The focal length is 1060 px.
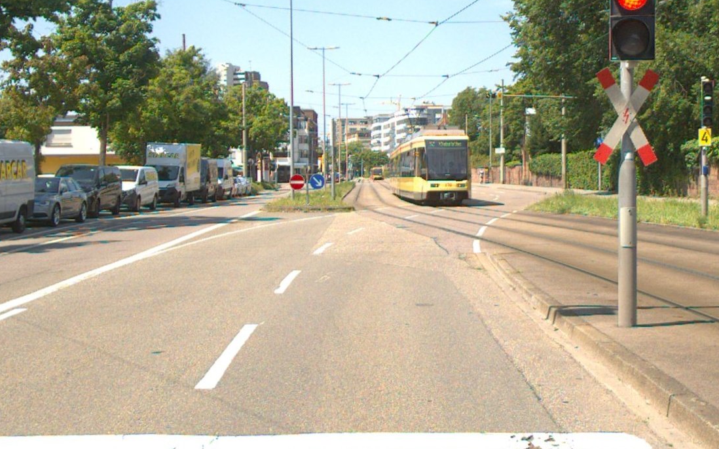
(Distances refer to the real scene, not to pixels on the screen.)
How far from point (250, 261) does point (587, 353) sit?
398 inches

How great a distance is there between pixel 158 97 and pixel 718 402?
54.8 meters

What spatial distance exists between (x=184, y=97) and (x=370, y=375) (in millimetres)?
52788

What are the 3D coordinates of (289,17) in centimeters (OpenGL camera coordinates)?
(-294, 828, -4423)

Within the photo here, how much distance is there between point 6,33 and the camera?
115 feet

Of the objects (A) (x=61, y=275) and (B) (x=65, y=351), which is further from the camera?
(A) (x=61, y=275)

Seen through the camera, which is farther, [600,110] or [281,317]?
[600,110]

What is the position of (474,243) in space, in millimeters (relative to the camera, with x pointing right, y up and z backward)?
(2289, -369, -20969)

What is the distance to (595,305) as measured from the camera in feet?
35.1

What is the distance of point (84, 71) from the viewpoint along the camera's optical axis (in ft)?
141

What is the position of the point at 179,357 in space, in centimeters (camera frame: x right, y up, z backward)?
(-147, -103, -882)

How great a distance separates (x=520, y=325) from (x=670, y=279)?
4.06m

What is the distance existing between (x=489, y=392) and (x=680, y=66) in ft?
139

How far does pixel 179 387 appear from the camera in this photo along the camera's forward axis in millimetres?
7561

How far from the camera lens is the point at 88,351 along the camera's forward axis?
9.09 m

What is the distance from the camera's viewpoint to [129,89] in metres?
49.5

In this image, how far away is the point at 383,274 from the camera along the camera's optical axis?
50.3 feet

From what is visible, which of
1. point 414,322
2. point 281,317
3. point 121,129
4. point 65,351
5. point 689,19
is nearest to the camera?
point 65,351

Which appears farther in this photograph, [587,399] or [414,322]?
[414,322]

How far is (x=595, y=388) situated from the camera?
731cm

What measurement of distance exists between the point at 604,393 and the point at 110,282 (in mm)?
9354

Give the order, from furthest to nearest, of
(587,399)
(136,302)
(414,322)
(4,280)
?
(4,280) → (136,302) → (414,322) → (587,399)

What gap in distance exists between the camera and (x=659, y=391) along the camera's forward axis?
689 cm
